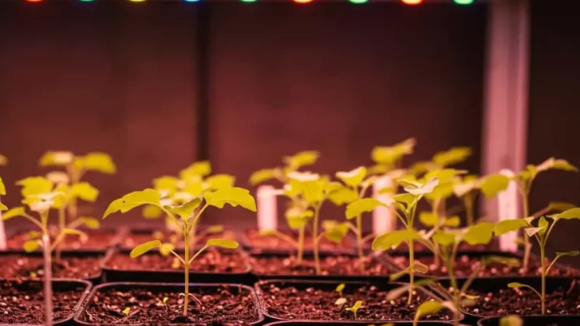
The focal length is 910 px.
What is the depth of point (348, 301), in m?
0.433
